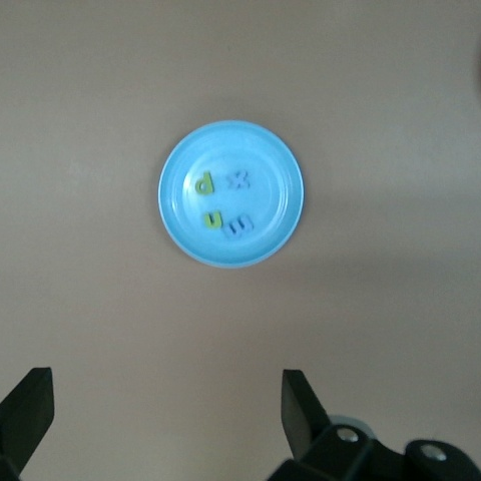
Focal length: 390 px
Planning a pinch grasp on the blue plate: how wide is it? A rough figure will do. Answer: roughly 20 centimeters
